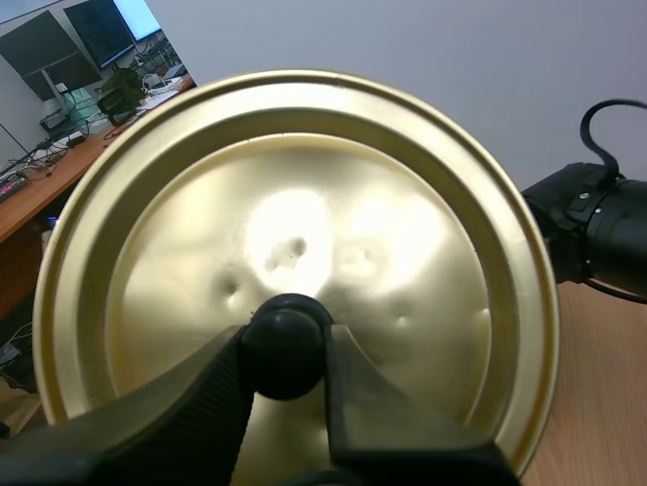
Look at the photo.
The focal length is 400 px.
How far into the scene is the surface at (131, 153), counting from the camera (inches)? 5.9 inches.
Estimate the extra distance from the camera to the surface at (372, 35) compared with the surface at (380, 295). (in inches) 10.9 inches.
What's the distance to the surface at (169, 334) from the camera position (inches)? 5.9 inches.
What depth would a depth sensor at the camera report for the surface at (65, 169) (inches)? 78.7 inches.
